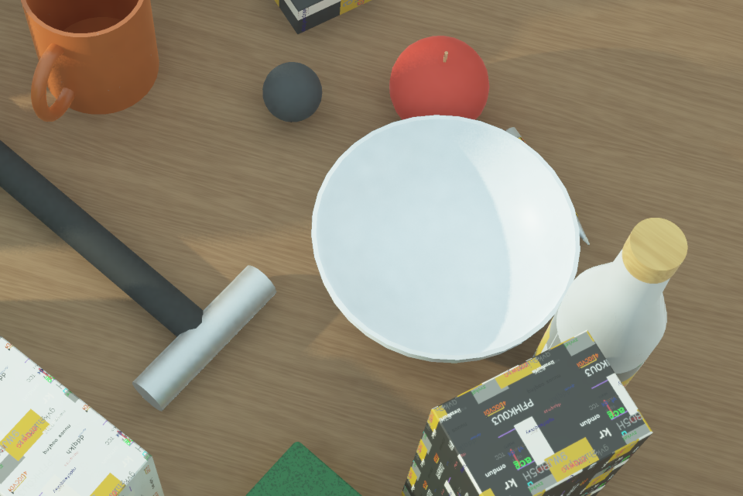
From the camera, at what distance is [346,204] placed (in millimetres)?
899

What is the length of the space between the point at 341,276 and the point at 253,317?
66mm

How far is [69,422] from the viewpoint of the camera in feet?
2.448

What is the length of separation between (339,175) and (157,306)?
0.150 meters

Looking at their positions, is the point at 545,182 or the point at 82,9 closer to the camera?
the point at 545,182

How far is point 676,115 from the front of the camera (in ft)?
3.203

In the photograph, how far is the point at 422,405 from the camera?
86.8 cm

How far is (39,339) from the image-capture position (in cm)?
86.9

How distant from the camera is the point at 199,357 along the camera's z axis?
0.848m

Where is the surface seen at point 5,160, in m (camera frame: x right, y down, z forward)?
(-0.251, -0.060, 0.894)

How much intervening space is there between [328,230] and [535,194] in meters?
0.146

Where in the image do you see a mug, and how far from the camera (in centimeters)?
(91, 59), 87.8 centimeters

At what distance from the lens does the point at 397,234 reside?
3.002 feet

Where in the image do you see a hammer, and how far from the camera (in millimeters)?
(142, 284), 864 millimeters

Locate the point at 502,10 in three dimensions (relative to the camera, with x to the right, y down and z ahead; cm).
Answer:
(10.1, -18.3, 100.5)

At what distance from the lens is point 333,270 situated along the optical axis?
87.5cm

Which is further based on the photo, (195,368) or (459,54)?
(459,54)

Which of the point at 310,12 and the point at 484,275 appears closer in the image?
the point at 484,275

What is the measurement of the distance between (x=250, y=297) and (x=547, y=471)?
0.273 metres
